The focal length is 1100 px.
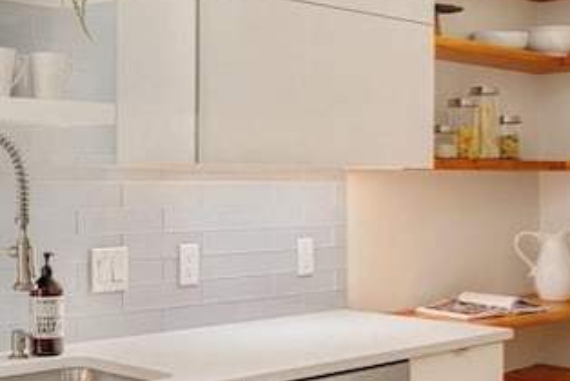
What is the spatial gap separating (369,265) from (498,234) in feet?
2.60

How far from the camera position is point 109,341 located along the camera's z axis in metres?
2.79

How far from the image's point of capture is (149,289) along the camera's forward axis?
294cm

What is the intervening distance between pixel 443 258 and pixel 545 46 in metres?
0.89

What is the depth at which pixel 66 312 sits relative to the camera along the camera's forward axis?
2.75 m

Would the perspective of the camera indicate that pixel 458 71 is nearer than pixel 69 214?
No

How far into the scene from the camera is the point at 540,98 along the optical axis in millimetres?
4419

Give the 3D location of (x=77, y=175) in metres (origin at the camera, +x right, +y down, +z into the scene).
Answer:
(-0.53, -0.04, 2.76)

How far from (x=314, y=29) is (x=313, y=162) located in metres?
0.35

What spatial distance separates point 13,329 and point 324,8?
117 centimetres

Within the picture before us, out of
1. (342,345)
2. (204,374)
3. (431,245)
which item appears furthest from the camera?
(431,245)

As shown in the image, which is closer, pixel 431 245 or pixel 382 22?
pixel 382 22

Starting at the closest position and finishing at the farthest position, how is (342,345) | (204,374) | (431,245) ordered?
(204,374)
(342,345)
(431,245)

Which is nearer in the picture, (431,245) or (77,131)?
(77,131)

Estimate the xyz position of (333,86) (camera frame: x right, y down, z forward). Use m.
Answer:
(0.13, -0.28, 2.99)

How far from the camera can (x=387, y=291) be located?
368 cm

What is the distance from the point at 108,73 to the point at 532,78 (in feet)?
6.93

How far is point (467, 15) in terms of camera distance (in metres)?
4.05

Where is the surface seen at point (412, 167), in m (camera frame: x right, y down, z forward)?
(0.38, -0.07, 3.27)

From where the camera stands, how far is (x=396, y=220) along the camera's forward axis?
372cm

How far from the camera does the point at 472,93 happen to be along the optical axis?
3.83m

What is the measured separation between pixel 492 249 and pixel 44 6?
213 centimetres

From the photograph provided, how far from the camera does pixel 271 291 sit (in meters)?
3.28
